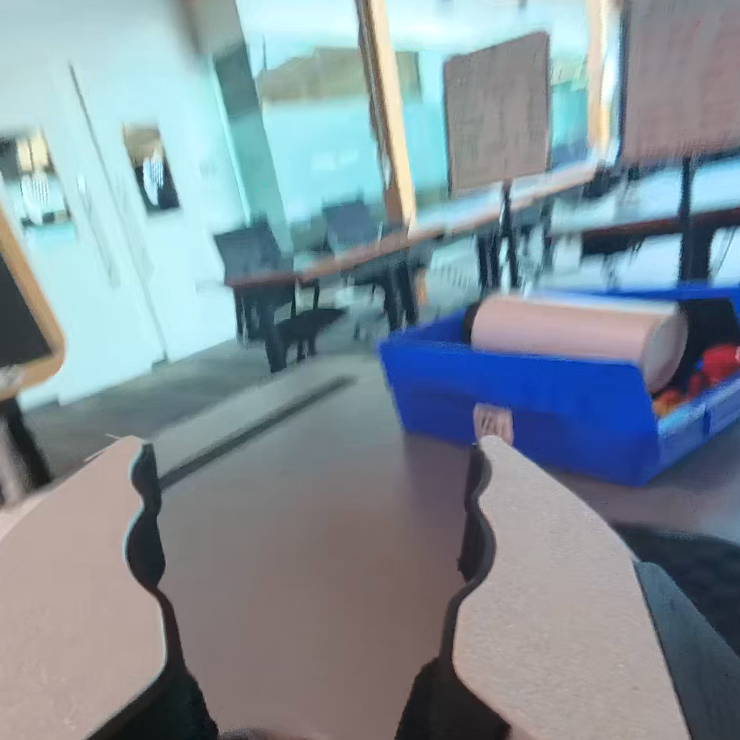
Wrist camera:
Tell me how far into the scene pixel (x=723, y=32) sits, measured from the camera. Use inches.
About 53.4 in.
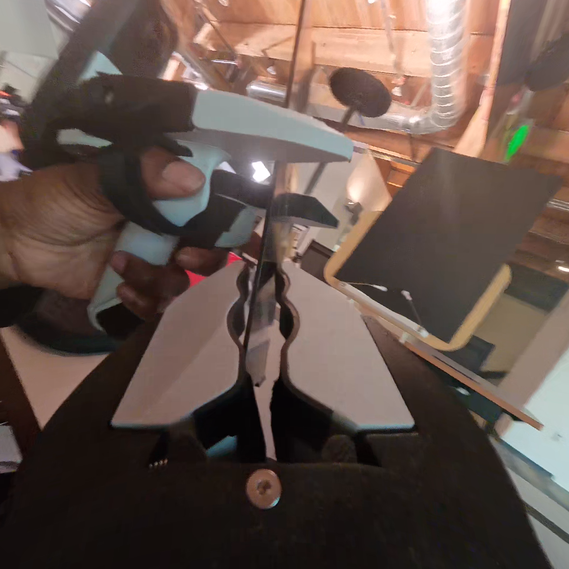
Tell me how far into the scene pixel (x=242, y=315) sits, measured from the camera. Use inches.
About 4.2 in.
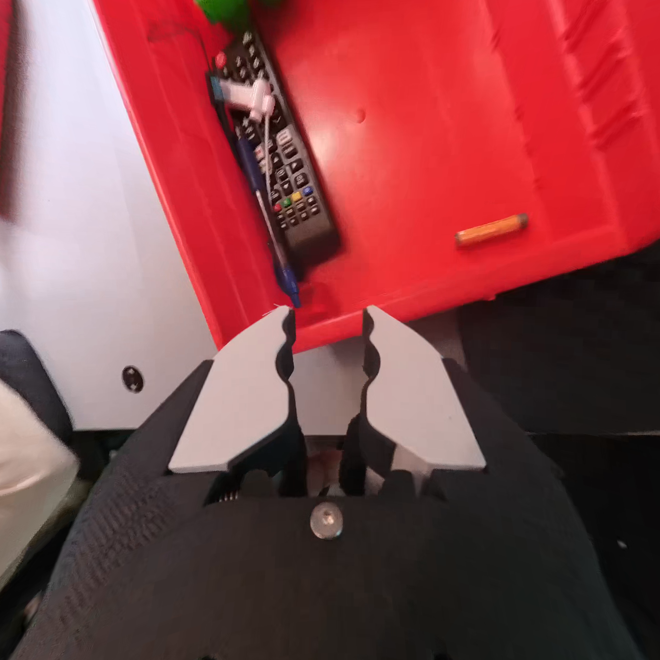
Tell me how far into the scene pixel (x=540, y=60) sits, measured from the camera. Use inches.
About 5.7 in.
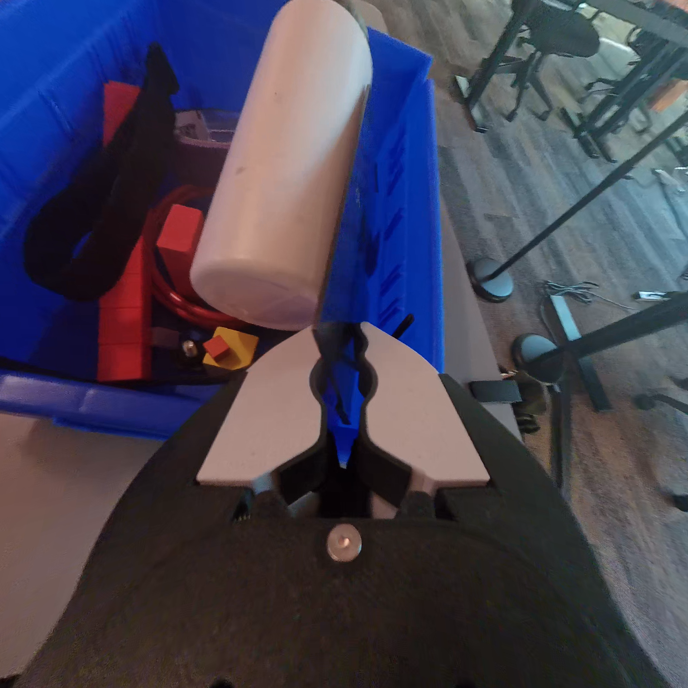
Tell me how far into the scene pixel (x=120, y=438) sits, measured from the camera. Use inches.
About 6.4 in.
